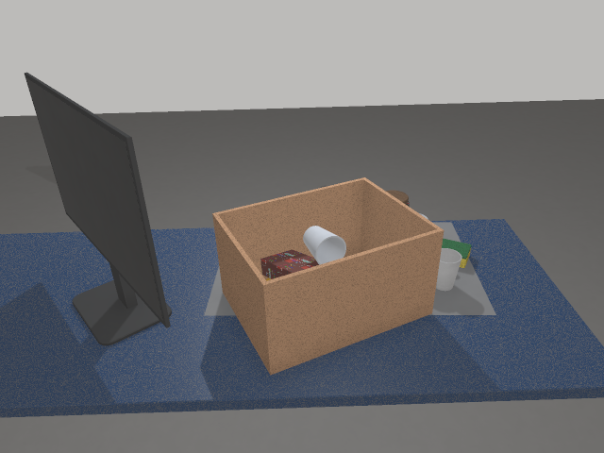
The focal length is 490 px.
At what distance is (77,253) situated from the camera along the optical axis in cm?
137.3

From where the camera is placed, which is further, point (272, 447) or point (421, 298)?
point (272, 447)

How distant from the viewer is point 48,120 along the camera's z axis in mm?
1071

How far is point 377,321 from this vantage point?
1041 millimetres

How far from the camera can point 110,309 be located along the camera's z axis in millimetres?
1142

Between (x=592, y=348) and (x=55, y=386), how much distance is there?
3.550 feet

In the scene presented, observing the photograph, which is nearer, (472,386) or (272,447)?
(472,386)

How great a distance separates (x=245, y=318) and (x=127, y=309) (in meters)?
0.301

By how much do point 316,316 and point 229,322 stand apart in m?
0.250

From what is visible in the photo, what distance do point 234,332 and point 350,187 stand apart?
1.479 ft

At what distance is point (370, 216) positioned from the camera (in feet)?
4.084

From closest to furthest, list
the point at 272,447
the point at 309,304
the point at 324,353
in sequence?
the point at 309,304 < the point at 324,353 < the point at 272,447

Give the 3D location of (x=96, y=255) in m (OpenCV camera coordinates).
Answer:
(-0.570, 0.080, 1.362)

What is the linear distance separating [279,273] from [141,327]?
33.1cm

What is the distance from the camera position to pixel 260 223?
3.772ft

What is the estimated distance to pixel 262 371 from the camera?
978 millimetres

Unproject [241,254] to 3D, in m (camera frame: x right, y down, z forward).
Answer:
(-0.118, 0.054, 0.948)

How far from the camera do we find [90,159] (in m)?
0.908

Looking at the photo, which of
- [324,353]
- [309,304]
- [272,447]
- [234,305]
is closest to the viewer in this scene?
[309,304]

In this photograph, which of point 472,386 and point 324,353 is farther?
point 324,353

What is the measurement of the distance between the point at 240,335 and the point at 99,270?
1.566 ft

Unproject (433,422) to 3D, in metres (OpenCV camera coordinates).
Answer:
(0.517, 0.769, 1.926)

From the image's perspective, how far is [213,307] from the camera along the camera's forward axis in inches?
45.44
